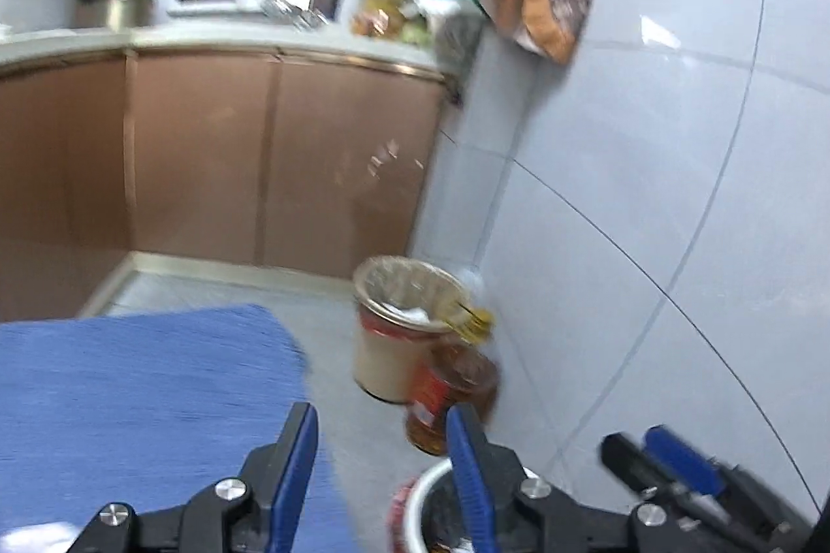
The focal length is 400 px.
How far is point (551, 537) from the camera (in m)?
0.06
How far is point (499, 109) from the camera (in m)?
0.80
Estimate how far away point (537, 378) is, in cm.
67.0
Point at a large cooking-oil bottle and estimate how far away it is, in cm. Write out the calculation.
Position in the image: (462, 370)
Opposite edges: (419, 367), (495, 395)
Size in the image = √((495 − 419)² + (395 − 367)²) = 81 px
Real size ≈ 16.8 cm
Depth = focal length × real size / size in the image = 400 × 16.8 / 81 = 83.0 cm
